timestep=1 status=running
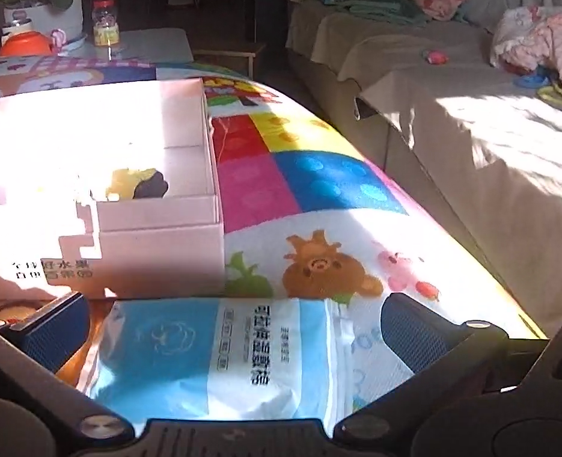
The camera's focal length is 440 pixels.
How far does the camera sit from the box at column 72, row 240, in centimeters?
Around 22.1 cm
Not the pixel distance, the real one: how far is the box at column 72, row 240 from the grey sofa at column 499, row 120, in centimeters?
Around 76.6 cm
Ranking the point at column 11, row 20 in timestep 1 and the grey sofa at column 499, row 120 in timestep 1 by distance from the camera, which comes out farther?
The point at column 11, row 20 in timestep 1
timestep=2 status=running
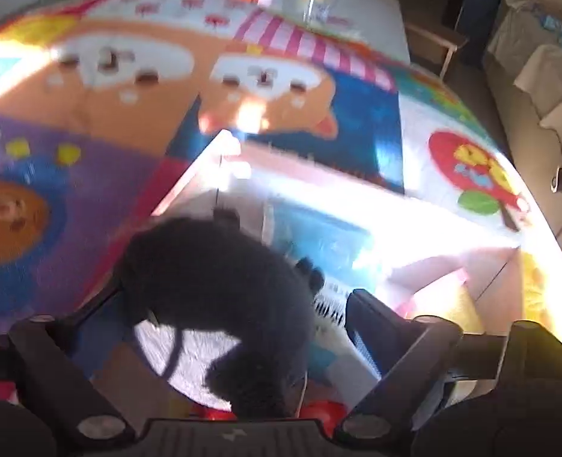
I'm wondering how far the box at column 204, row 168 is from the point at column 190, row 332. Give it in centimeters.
Around 13.8 cm
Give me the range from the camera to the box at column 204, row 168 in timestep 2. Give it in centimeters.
Around 24.7 cm
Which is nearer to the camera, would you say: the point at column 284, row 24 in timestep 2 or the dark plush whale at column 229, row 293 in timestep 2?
The dark plush whale at column 229, row 293 in timestep 2
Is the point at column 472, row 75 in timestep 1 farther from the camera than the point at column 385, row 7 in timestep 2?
No
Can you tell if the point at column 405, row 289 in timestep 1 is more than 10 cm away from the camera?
Yes
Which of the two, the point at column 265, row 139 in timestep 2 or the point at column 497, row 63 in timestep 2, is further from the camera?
The point at column 497, row 63 in timestep 2
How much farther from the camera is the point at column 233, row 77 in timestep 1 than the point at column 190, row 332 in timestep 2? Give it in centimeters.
49.1 cm
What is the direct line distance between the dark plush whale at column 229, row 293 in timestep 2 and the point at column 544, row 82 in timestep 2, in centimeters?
Around 136.5 cm
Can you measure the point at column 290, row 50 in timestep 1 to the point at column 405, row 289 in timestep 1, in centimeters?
Around 198.3 cm
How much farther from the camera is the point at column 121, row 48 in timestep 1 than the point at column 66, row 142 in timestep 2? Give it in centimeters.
84.6 cm
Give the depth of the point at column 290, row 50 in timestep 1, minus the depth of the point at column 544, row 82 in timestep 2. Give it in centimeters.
90.0 cm
